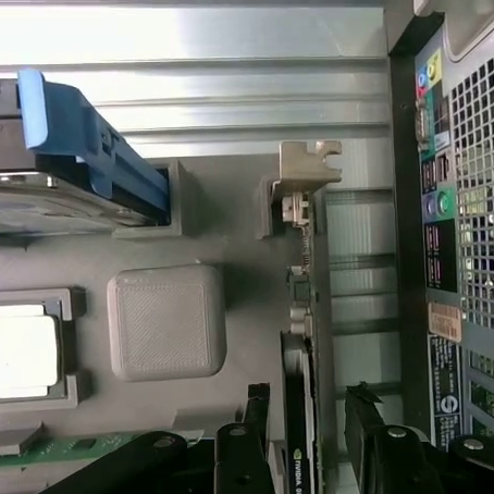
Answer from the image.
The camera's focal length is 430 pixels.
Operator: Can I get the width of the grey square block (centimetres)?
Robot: 2.9 centimeters
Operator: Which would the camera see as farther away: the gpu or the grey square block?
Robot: the gpu
